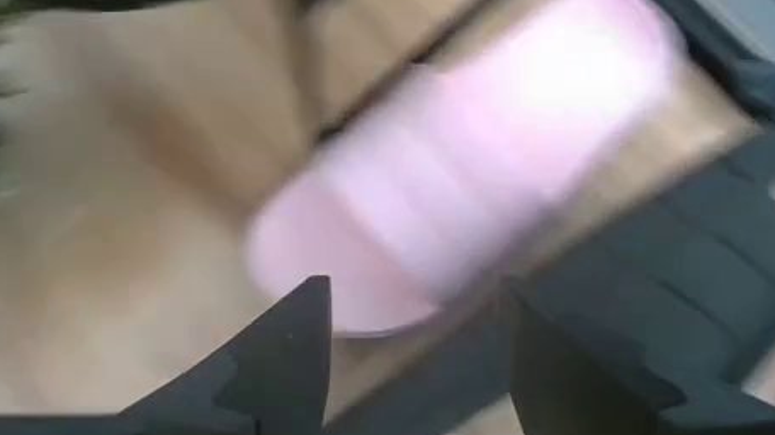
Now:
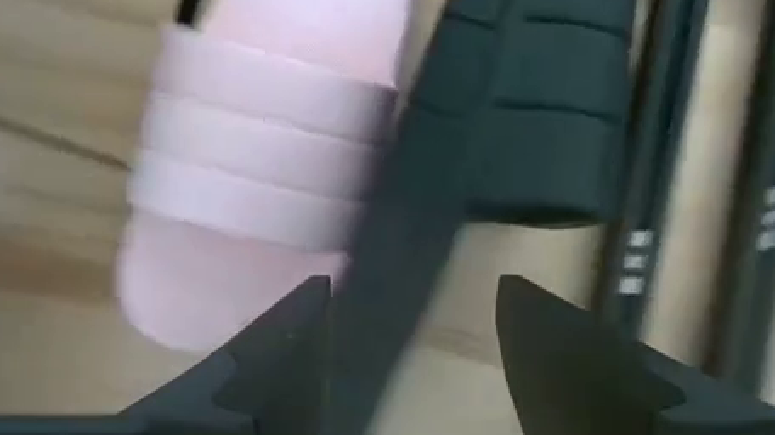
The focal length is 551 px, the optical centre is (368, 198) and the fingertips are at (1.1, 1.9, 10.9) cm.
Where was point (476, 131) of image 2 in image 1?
[614, 287]
